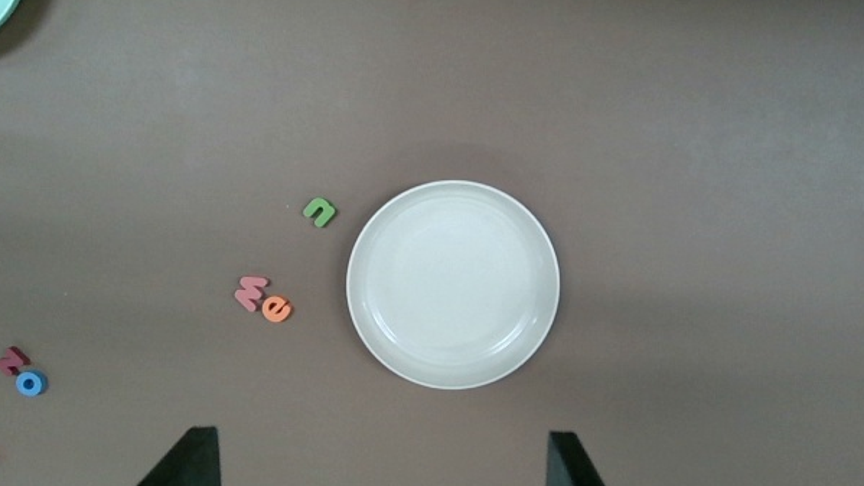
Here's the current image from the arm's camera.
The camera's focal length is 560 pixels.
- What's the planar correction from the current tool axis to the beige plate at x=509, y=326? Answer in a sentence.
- The sideways and vertical offset from the gripper's axis to the beige plate at x=509, y=326 is 97 mm to the right and 68 mm down.
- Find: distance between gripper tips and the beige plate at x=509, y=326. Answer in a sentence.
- The gap between the jaw tips and the beige plate at x=509, y=326 is about 391 mm.
